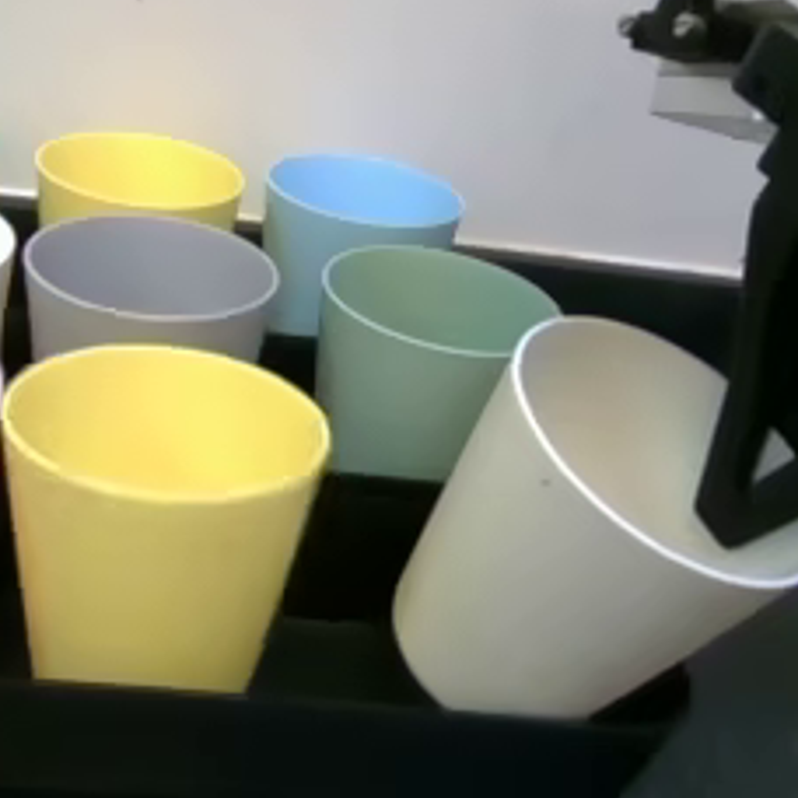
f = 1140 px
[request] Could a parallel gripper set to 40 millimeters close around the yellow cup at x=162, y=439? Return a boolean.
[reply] False
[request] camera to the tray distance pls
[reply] 269 millimeters
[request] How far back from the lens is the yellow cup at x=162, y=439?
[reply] 292 millimeters
